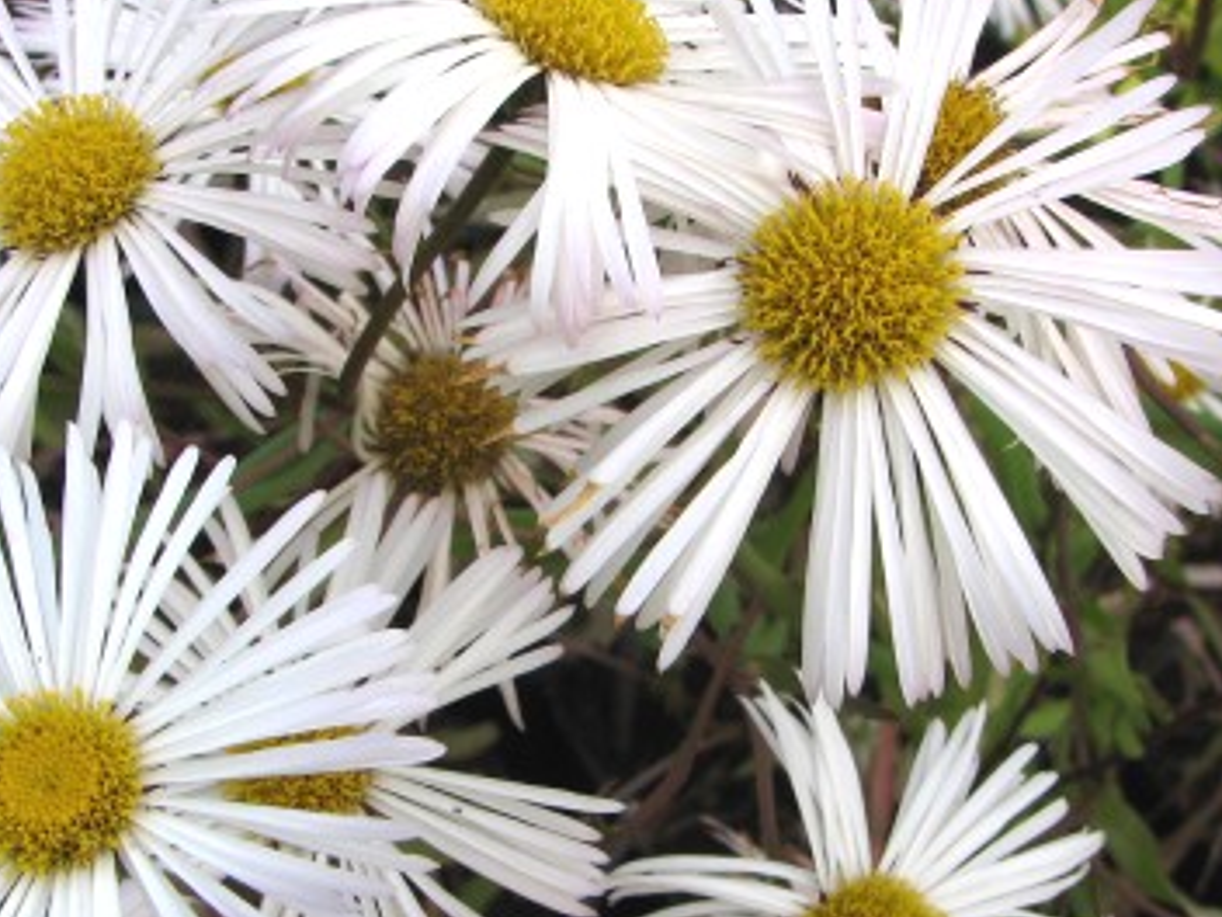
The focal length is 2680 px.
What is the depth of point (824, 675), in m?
0.15
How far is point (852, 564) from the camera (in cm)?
15.3
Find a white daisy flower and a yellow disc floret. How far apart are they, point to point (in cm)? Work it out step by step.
White daisy flower: pixel (886, 349), depth ≈ 16.1 cm
Yellow disc floret: pixel (848, 286), depth ≈ 15.8 cm
Offset across the image ≈ 0.4 cm
Depth offset = 16.1 − 15.8 = 0.3 cm
Straight-line distance = √(offset across the image² + depth offset²) = √(0.4² + 0.3²) = 0.5 cm
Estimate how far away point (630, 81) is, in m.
0.16
